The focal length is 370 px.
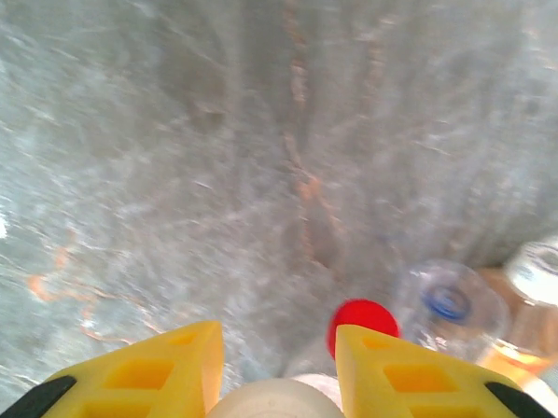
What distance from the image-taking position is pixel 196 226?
134 mm

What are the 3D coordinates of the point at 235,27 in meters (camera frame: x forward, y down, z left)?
(0.095, -0.048, 0.011)

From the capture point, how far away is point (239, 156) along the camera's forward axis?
0.398ft

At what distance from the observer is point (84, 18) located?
8.2 cm

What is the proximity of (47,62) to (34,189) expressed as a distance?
0.037 m

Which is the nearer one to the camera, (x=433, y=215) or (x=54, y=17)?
(x=54, y=17)

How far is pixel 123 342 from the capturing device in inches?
6.30

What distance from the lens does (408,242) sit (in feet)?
0.639

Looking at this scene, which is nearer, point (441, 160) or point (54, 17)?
point (54, 17)

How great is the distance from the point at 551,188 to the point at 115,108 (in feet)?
0.780

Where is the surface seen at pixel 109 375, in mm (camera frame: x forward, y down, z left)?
(66, 30, 31)

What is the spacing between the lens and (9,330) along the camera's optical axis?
132mm

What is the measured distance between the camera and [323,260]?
6.96 inches

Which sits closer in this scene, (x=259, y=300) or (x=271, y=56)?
(x=271, y=56)

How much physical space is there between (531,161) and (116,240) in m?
0.201

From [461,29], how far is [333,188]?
70 mm

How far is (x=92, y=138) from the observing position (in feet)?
0.327
